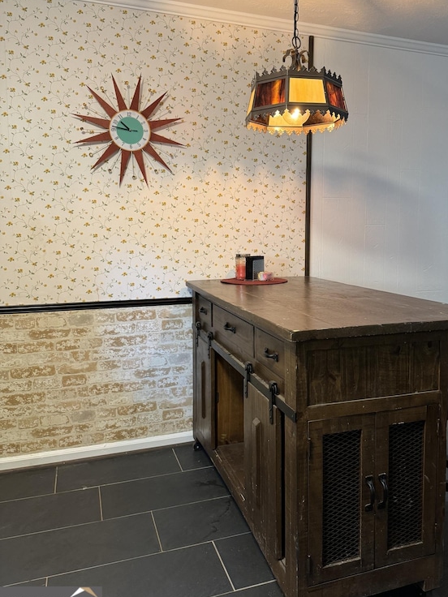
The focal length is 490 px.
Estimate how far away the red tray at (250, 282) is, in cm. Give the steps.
Edges: (220, 282), (287, 281)
Physical size ≈ 36.1 cm
Apparent size = √((287 − 220)² + (282 − 281)²) = 67 px
Depth = focal length × physical size / apparent size = 490 × 36.1 / 67 = 264.0 cm
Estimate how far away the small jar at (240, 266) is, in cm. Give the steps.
Edges: (240, 253), (240, 280)
Physical size ≈ 14.4 cm
Apparent size = 280 − 253 = 27 px
Depth = focal length × physical size / apparent size = 490 × 14.4 / 27 = 261.3 cm
